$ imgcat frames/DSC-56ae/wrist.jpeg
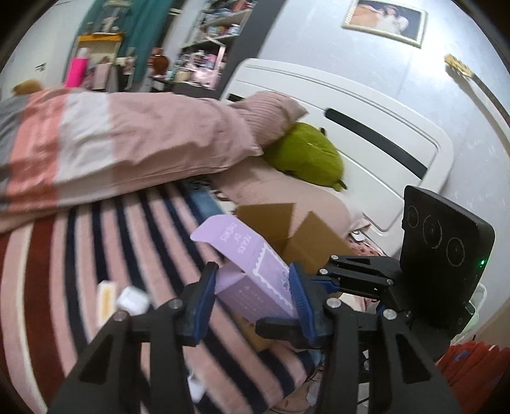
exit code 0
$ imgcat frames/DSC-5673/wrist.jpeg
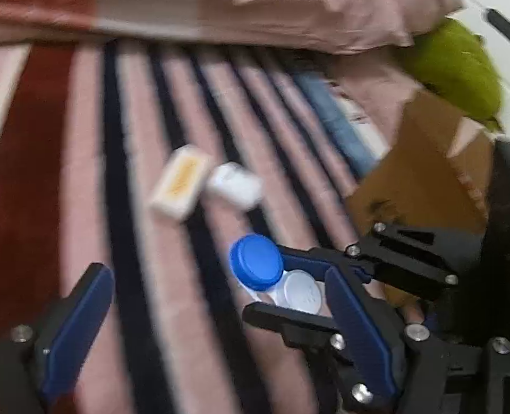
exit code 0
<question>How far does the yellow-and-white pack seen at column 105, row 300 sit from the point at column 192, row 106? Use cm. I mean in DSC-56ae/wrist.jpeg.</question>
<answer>54.6 centimeters</answer>
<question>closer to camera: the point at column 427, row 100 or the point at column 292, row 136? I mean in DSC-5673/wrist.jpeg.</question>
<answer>It looks like the point at column 427, row 100 is nearer.</answer>
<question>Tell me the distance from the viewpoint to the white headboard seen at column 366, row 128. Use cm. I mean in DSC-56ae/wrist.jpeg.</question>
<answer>65.8 centimeters.</answer>
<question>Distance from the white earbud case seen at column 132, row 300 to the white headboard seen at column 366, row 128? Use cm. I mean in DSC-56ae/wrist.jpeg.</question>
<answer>92.8 centimeters</answer>
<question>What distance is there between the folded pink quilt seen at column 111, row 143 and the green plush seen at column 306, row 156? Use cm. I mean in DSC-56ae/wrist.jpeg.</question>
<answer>61.8 centimeters or so.</answer>
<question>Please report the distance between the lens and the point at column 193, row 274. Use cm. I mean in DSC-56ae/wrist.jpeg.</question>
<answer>35.7 centimeters or so.</answer>
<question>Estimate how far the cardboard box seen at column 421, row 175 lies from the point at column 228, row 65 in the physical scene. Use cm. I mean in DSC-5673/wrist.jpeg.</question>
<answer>I get 36.7 centimeters.</answer>
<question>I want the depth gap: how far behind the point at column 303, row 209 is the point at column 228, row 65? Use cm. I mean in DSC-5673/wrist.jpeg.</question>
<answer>Roughly 14.7 centimeters.</answer>
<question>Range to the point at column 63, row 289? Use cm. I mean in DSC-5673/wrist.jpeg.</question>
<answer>The depth is 19.5 centimeters.</answer>
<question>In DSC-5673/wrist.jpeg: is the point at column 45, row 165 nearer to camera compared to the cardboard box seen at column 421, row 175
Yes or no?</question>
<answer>yes</answer>
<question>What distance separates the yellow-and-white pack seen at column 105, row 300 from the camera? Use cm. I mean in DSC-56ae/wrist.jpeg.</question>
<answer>22.1 centimeters from the camera.</answer>
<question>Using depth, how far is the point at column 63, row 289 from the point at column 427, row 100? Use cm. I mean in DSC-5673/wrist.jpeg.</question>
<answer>Close to 40.1 centimeters.</answer>
